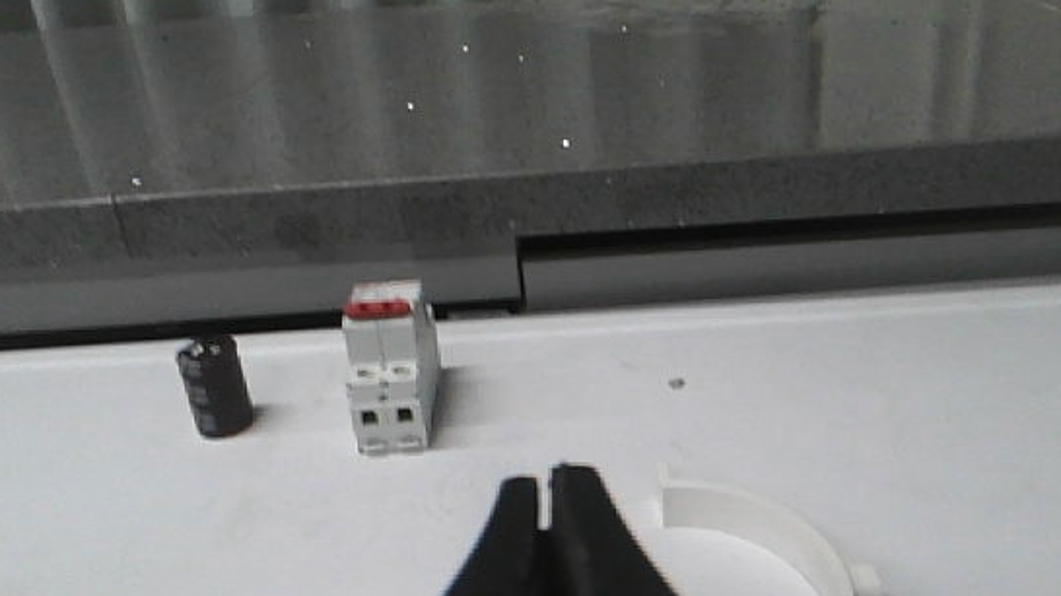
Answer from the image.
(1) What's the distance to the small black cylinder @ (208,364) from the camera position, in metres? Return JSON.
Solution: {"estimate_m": 0.485}
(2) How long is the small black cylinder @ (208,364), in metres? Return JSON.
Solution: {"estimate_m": 0.052}
